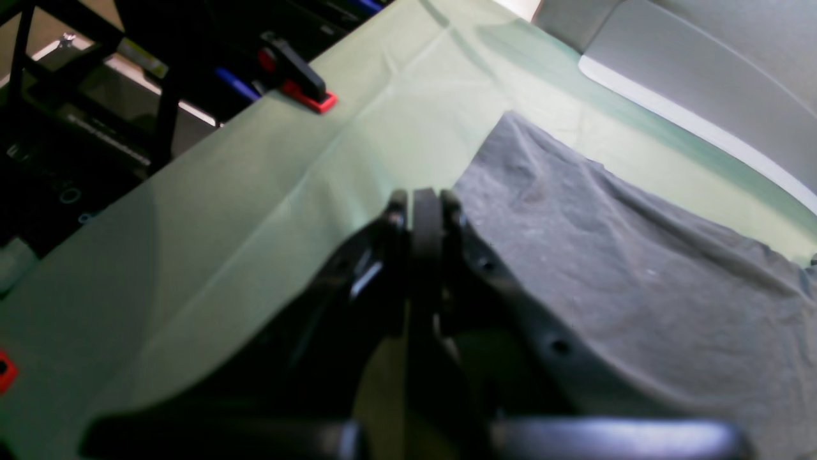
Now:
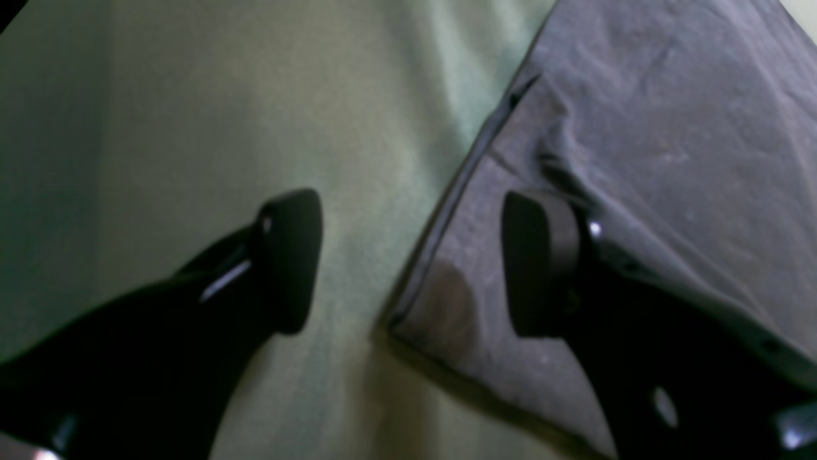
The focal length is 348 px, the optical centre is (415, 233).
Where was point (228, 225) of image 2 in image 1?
hidden
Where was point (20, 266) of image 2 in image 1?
[81, 423]
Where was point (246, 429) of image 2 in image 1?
out of view
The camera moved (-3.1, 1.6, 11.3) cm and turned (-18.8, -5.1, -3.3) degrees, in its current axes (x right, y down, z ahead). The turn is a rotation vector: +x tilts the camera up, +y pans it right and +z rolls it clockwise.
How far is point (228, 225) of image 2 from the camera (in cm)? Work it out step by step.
Same point in image 1: hidden, so can't triangulate
Depth by eye ~ 14.8 cm
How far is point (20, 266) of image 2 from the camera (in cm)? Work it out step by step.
Same point in image 1: (81, 423)
Lens distortion: too large to triangulate
Depth by eye ~ 13.2 cm
